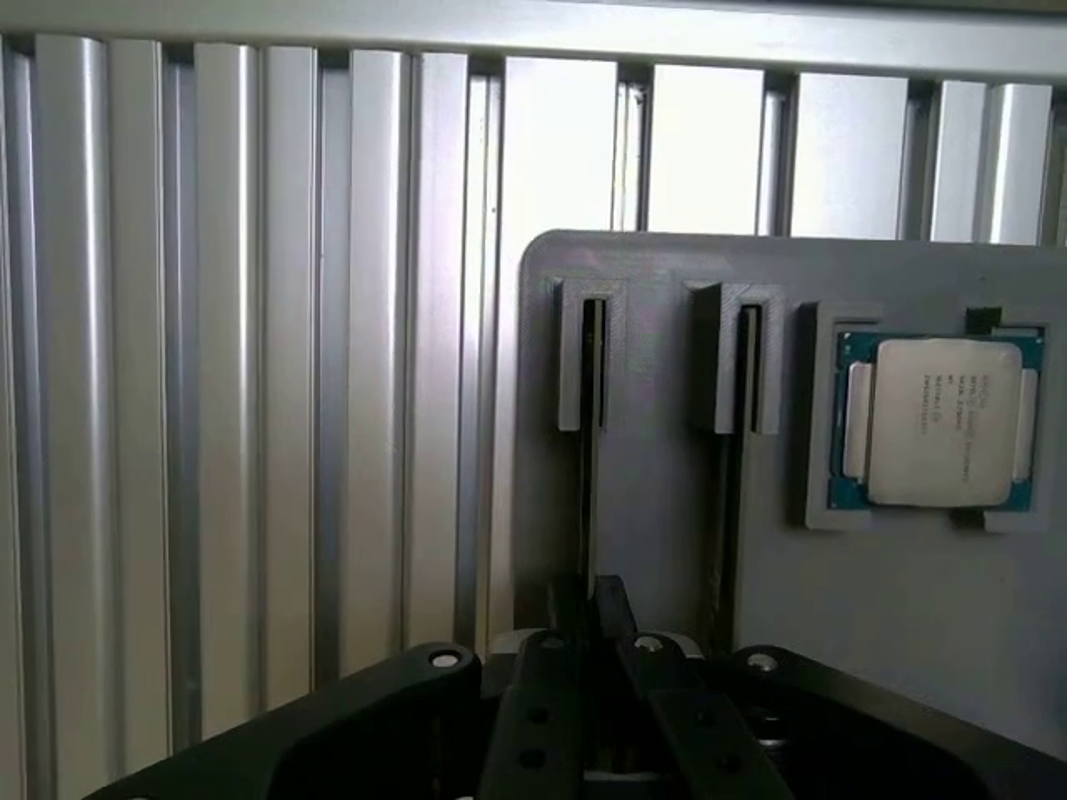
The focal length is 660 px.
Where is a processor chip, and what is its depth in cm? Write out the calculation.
Pixel: (936, 412)
Edges: (933, 506), (938, 338)
Span in pixels = sqrt((938 - 933)^2 + (506 - 338)^2) = 168 px
Actual span: about 4.2 cm
Distance from the camera = focal length * actual span / span in pixels = 660 * 4.2 / 168 = 16.5 cm
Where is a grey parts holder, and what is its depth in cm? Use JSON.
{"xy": [924, 600], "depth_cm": 17.6}
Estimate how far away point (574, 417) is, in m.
0.148
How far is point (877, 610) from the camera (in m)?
0.176
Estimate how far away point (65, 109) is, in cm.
17.0
